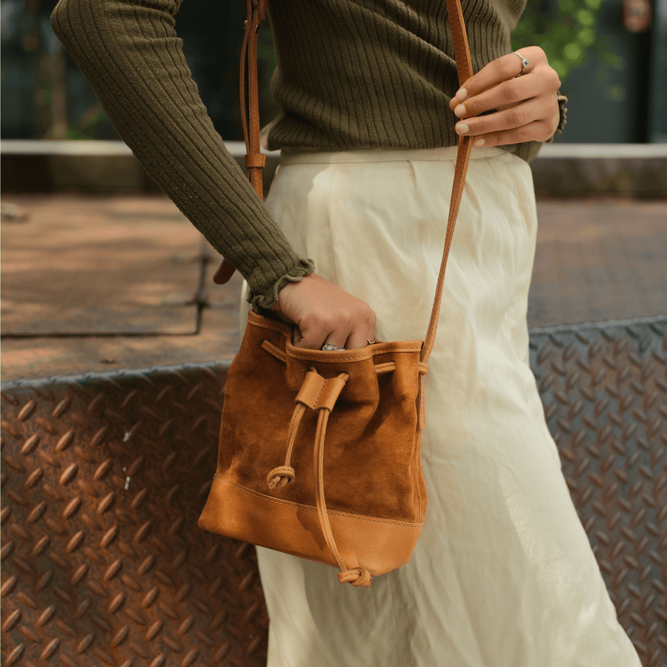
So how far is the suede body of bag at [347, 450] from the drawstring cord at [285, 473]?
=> 0.061 meters
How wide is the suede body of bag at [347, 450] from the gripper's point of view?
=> 0.189 meters
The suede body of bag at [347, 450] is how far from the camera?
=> 0.853 meters
